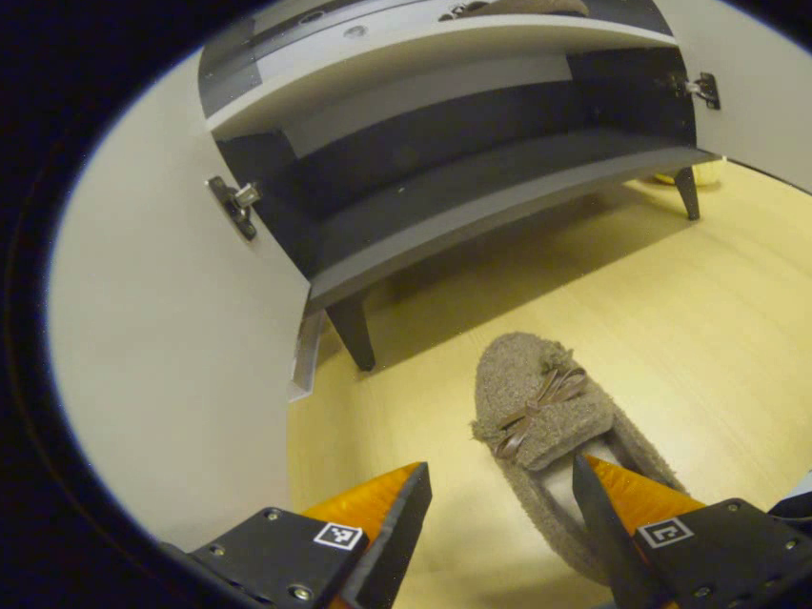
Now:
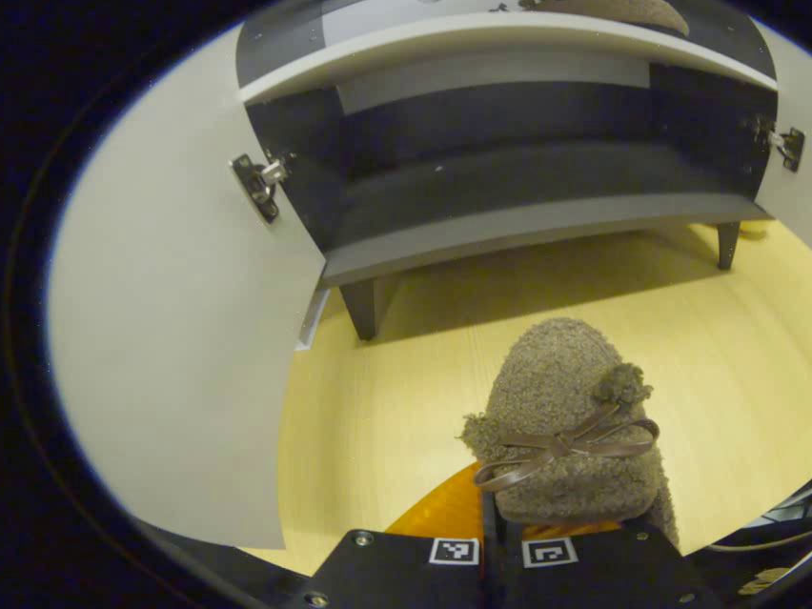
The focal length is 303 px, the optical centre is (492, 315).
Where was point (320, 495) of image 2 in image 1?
hidden
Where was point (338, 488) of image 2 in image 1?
hidden
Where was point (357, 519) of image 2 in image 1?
hidden
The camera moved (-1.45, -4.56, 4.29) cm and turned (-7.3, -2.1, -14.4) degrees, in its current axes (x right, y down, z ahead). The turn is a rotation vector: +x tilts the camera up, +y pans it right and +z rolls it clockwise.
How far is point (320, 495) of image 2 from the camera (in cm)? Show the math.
In image 1: hidden, so can't triangulate
Depth by eye ≈ 17.2 cm
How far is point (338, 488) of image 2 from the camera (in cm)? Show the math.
In image 1: hidden, so can't triangulate
Depth by eye ≈ 17.7 cm
